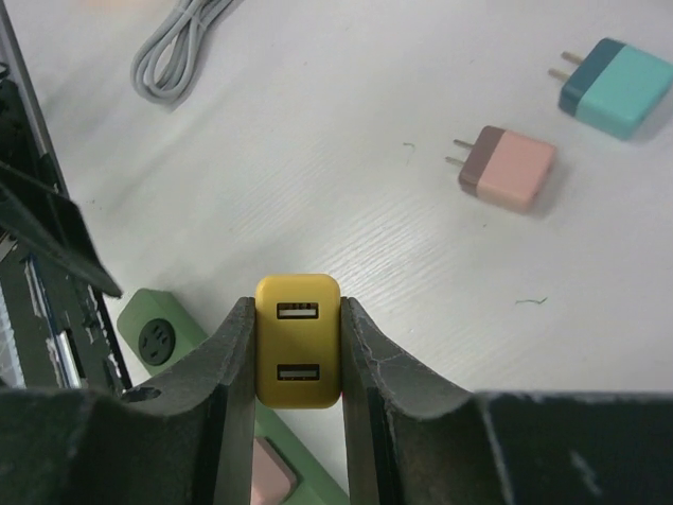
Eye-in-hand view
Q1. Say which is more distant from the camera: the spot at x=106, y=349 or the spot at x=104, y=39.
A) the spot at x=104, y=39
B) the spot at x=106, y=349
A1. A) the spot at x=104, y=39

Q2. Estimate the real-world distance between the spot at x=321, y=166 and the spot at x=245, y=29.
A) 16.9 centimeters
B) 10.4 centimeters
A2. A) 16.9 centimeters

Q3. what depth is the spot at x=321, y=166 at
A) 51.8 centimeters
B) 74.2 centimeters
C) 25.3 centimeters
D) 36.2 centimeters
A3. D) 36.2 centimeters

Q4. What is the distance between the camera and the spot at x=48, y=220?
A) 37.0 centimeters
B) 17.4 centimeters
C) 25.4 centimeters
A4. C) 25.4 centimeters

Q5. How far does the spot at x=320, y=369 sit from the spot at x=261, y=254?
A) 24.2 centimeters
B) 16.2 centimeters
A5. A) 24.2 centimeters

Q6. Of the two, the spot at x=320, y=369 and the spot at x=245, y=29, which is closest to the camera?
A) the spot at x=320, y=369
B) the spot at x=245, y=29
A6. A) the spot at x=320, y=369

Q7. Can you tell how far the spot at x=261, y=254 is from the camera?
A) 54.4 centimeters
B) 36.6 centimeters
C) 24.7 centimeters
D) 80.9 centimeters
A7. B) 36.6 centimeters

